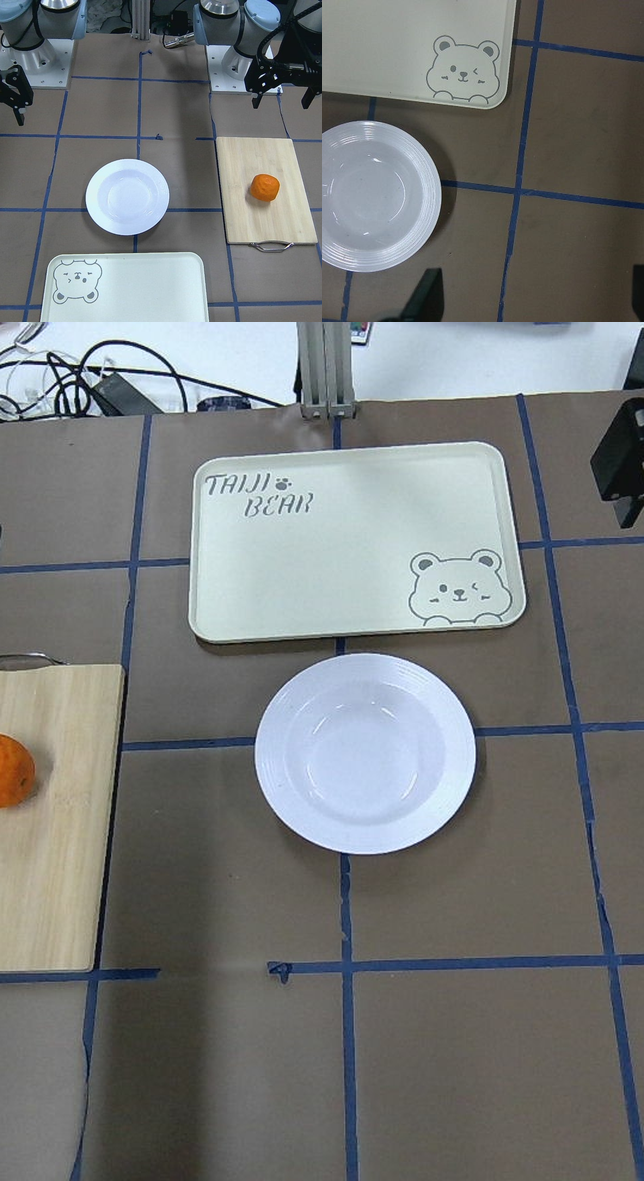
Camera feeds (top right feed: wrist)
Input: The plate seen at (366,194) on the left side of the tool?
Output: Yep.
